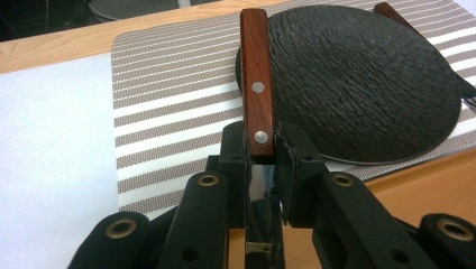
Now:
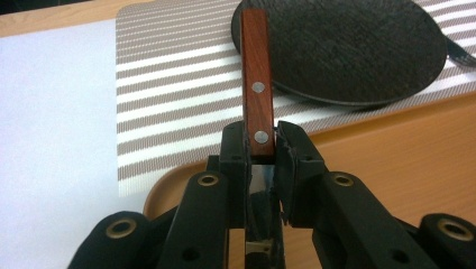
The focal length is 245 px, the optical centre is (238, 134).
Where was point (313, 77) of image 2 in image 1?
[324, 127]
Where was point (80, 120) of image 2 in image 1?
[77, 177]
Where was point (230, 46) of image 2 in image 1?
[234, 86]
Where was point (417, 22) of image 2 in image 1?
[428, 61]
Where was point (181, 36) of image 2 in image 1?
[181, 74]
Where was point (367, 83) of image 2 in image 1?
[381, 133]
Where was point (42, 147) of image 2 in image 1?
[36, 211]
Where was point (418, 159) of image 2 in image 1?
hidden
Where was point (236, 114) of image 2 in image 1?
hidden
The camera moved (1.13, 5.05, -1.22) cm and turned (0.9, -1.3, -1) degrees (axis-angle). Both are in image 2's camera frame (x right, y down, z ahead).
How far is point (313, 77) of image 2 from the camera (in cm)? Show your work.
In image 1: (324, 127)
Lens distortion: small
With the camera's turn undone = (324, 127) rotated by (-0.9, 1.3, 1) degrees = (330, 132)
Shift in y = 132 - 77 = 55 px
Pixels from centre = 132 - 134 = -2 px
Depth = (focal length · move down - pixels from centre · move ahead) / shift = (245 · 5.05 - (-2) · (-1.22)) / 55 = (1237.25 - 2.44) / 55 = 1234.81 / 55 = 22.5 cm
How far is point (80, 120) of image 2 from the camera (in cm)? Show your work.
In image 1: (77, 177)
Lens distortion: small
With the camera's turn undone = (77, 177) rotated by (-0.9, 1.3, 1) degrees = (84, 178)
Shift in y = 178 - 120 = 58 px
Pixels from centre = 178 - 134 = 44 px
Depth = (focal length · move down - pixels from centre · move ahead) / shift = (245 · 5.05 - 44 · (-1.22)) / 58 = (1237.25 - (-53.68)) / 58 = 1290.93 / 58 = 22.3 cm
